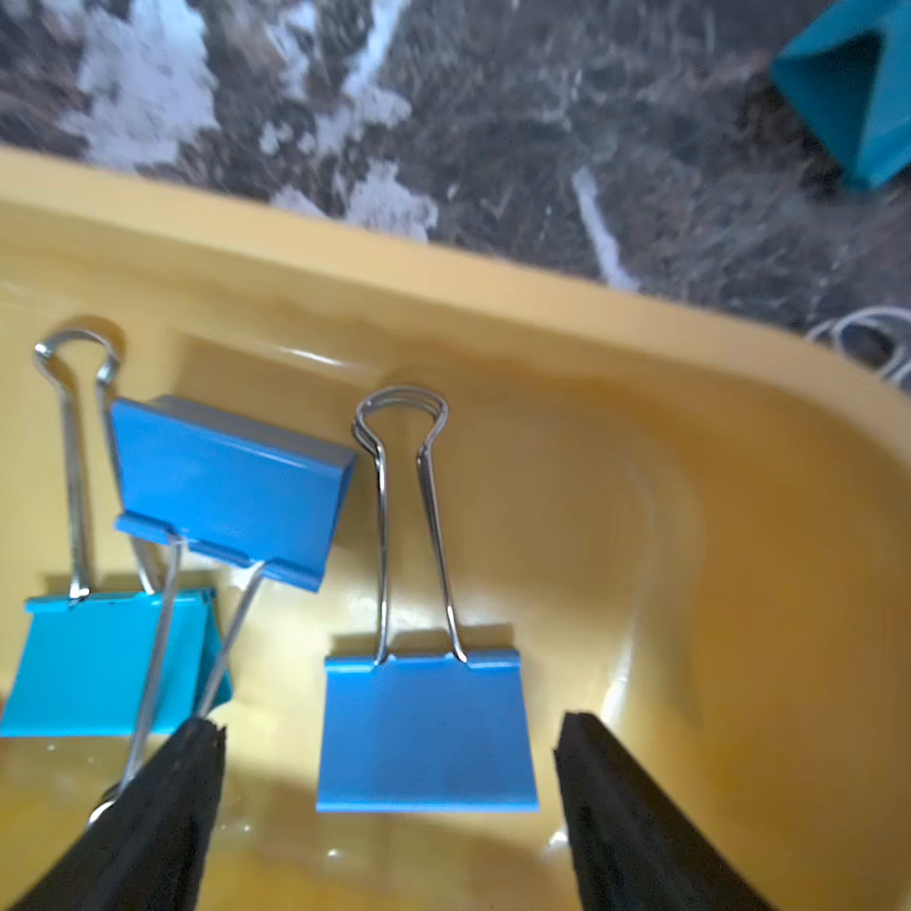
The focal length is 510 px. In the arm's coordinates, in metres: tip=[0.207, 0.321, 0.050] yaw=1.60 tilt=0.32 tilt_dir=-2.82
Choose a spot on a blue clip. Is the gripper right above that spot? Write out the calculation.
Blue clip: pixel (424, 732)
Going straight down, the gripper lands at: (400, 630)
Gap right in the picture: about 0.006 m
Gap up in the picture: about -0.018 m
Picture right, in the arm's axes = (cos(yaw), sin(yaw)) = (cos(1.60), sin(1.60)) = (-0.029, 1.000)
Picture up, in the arm's axes = (-sin(yaw), cos(yaw)) = (-1.000, -0.029)
Move = gap right * picture right + gap up * picture up = 0.006 * (-0.029, 1.000) + (-0.018) * (-1.000, -0.029) = (0.018, 0.007) m
New position = tip + move = (0.207, 0.321) + (0.018, 0.007) = (0.225, 0.328) m
Length of the move = sqrt(0.018^2 + 0.007^2) = 0.019 m
Lined up (within 0.02 m)? 0.019 < 0.02, so yes
